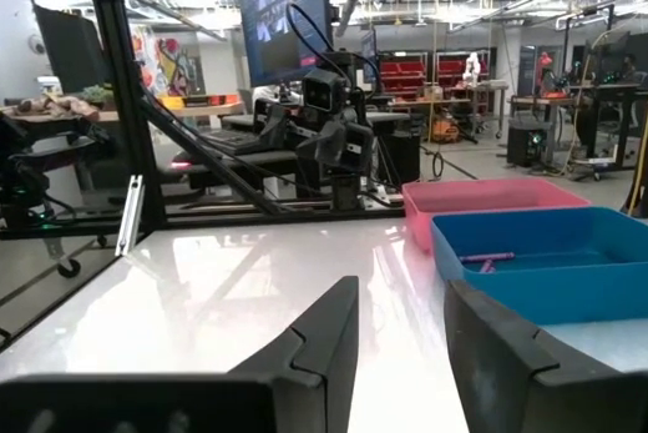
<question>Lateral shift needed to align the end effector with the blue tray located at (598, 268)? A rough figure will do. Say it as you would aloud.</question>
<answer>Right by twenty-five centimetres</answer>
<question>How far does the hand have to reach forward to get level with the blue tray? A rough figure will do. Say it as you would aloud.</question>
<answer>Thirty centimetres</answer>
